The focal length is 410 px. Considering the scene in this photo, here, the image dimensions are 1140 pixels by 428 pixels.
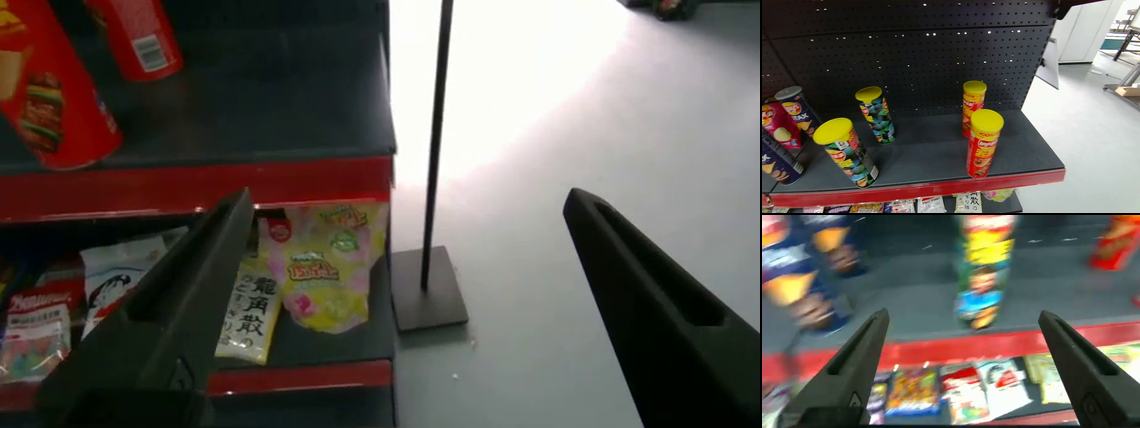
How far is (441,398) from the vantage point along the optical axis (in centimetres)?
111.8

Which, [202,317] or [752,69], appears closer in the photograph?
[202,317]

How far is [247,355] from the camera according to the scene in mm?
633

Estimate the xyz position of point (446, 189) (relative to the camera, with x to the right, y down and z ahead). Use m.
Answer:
(0.265, -0.095, 1.639)

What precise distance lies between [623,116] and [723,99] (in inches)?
22.45

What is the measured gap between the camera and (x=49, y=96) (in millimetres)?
293

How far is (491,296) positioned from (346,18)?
3.372 ft

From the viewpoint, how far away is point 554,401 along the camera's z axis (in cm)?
110.9

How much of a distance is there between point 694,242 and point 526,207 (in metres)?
0.616

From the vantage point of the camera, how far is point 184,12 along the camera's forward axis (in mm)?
528

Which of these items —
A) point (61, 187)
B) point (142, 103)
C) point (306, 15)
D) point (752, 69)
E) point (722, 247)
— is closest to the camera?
point (61, 187)

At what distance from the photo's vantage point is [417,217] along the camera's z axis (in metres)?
1.566

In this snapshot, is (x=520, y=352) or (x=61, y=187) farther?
(x=520, y=352)

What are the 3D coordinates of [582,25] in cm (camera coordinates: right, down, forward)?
(124.0, -115.0, 250.1)

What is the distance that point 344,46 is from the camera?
0.485 metres

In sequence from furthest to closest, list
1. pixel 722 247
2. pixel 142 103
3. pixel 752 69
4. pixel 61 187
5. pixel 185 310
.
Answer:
pixel 752 69, pixel 722 247, pixel 142 103, pixel 61 187, pixel 185 310

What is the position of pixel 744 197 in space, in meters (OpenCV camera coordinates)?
(1.460, -0.068, 1.645)

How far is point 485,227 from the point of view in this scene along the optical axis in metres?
1.512

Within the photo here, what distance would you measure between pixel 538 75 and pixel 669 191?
34.83 inches

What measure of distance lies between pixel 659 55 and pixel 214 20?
2.575 meters

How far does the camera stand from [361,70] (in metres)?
0.440

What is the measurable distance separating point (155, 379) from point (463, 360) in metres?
1.223

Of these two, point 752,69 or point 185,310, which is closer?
point 185,310
